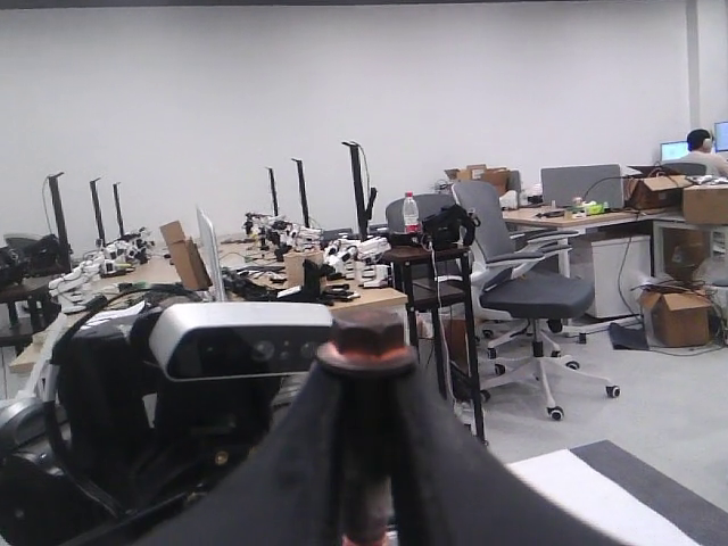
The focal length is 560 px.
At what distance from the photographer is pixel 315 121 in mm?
4559

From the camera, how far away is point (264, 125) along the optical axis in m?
4.489

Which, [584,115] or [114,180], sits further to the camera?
[584,115]

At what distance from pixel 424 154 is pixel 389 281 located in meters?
2.804

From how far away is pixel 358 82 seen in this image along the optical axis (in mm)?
4585

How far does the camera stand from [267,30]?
4437 millimetres

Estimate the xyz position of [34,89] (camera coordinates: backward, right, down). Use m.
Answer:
(-4.063, -2.385, -1.142)

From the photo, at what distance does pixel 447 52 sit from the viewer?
183.74 inches

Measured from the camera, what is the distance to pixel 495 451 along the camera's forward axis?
7.269ft

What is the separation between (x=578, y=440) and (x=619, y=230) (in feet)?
5.645

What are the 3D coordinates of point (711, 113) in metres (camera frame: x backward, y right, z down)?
(-5.086, 3.133, -1.214)

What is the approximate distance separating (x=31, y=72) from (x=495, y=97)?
3.584m

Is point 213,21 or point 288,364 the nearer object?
point 288,364

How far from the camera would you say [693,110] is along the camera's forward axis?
507.6 cm

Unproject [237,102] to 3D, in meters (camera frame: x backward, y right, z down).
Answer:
(-4.433, -1.011, -1.144)

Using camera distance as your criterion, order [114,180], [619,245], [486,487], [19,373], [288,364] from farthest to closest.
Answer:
1. [114,180]
2. [619,245]
3. [19,373]
4. [288,364]
5. [486,487]

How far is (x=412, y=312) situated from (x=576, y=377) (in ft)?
4.044

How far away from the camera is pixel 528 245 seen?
3036mm

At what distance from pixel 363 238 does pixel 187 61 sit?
9.306 feet

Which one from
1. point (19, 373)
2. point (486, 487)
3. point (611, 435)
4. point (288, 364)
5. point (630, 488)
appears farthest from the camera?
point (611, 435)

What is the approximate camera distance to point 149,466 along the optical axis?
23.8 centimetres

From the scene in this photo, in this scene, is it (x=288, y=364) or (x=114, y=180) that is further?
(x=114, y=180)

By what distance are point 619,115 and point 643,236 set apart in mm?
1908
